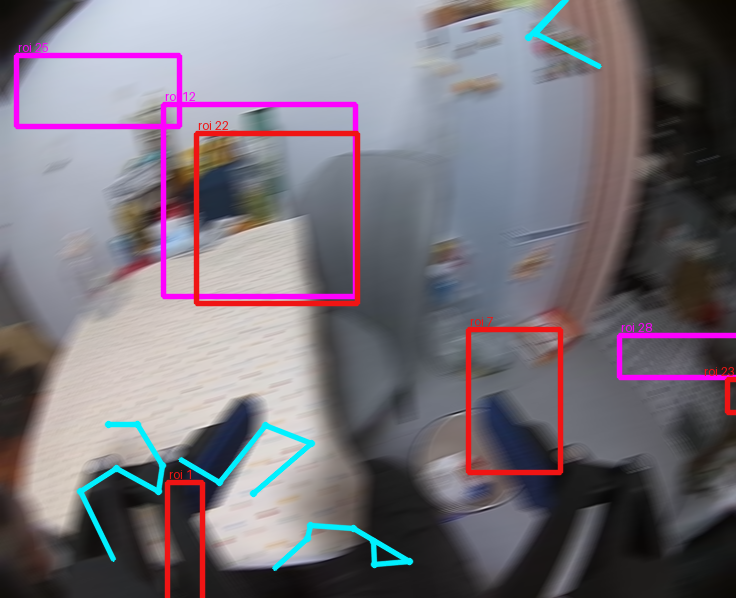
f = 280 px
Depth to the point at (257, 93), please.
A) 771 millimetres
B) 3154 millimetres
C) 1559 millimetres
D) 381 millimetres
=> A
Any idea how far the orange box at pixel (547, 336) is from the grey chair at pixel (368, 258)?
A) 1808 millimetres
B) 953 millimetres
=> B
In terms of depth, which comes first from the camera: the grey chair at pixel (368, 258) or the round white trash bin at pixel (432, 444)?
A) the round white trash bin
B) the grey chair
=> A
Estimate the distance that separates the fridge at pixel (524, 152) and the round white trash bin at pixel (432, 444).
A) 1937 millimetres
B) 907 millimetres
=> B
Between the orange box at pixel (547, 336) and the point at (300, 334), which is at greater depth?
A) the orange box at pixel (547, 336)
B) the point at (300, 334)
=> A
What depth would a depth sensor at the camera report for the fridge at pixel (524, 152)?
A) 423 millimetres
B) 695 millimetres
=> B
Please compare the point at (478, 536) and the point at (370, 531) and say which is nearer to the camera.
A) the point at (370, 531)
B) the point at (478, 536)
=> A
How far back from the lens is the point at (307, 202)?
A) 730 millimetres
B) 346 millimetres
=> A
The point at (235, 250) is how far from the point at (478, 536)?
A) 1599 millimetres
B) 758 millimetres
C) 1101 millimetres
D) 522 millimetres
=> C
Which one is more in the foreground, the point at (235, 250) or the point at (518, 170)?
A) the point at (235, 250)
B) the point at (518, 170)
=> A
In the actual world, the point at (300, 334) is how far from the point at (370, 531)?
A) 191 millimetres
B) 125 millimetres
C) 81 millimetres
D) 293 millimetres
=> D
